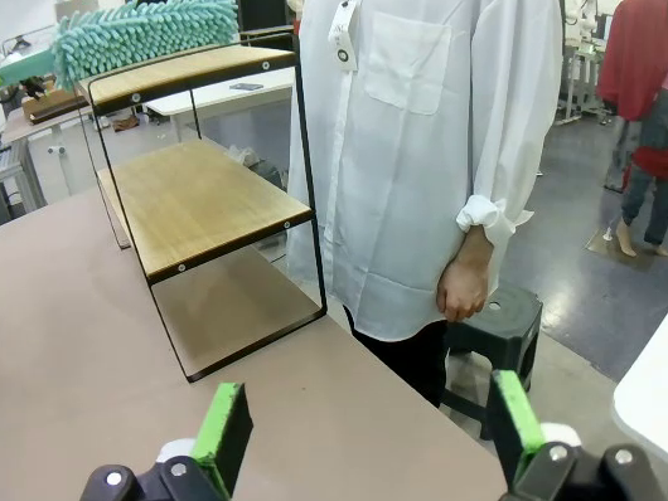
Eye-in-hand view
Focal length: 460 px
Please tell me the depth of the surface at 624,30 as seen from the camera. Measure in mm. 1592 millimetres.
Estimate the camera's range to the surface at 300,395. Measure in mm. 500 millimetres.
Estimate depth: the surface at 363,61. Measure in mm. 637 millimetres.
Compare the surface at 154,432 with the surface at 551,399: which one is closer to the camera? The surface at 154,432.
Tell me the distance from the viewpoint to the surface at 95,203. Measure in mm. 996 millimetres.
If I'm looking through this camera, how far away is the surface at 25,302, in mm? 678 millimetres.
